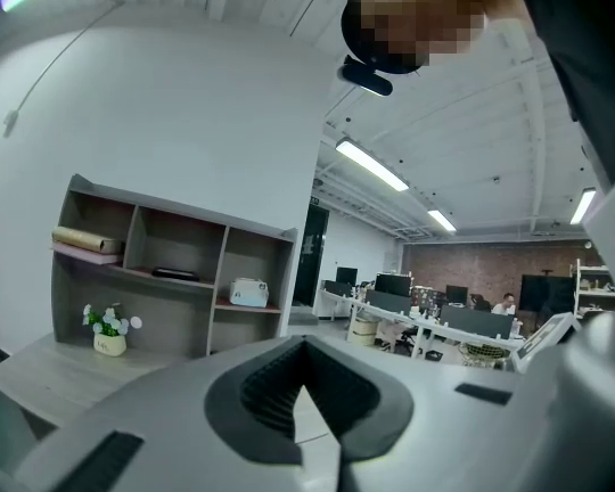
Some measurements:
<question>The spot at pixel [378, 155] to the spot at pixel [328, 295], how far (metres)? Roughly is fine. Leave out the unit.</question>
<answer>2.65</answer>
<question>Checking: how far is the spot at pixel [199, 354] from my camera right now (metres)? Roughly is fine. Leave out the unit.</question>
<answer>0.54</answer>
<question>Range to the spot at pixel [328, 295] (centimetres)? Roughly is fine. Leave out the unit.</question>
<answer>340</answer>
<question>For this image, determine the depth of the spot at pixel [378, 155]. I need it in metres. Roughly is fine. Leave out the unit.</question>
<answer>2.18</answer>
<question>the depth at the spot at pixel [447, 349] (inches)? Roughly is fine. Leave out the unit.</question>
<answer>99</answer>
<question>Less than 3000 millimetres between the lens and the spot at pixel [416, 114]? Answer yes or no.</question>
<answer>yes</answer>
